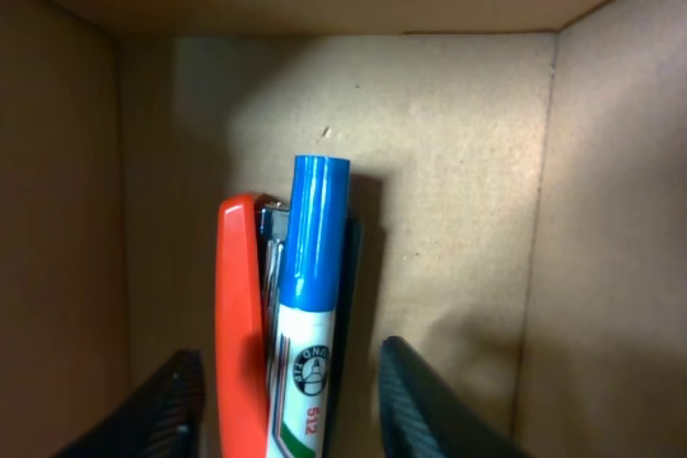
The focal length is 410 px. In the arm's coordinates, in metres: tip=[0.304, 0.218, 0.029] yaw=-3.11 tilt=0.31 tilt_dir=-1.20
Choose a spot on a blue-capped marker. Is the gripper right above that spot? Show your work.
Blue-capped marker: pixel (313, 246)
Where the gripper would land: (289, 359)
Error right in the picture ≈ 0.006 m
Error up in the picture ≈ 0.029 m
Picture right, in the arm's axes = (cos(yaw), sin(yaw)) = (cos(-3.11), sin(-3.11)) = (-1.000, -0.032)
Picture up, in the arm's axes = (-sin(yaw), cos(yaw)) = (0.032, -1.000)
Move = error right × picture right + error up × picture up = 0.006 × (-1.000, -0.032) + 0.029 × (0.032, -1.000) = (-0.005, -0.029) m
Goal = tip + move = (0.304, 0.218) + (-0.005, -0.029) = (0.299, 0.189) m
Length of the move = √((-0.005)² + (-0.029)²) = 0.029 m
Lined up (within 0.02 m)? 0.029 ≥ 0.02, so no
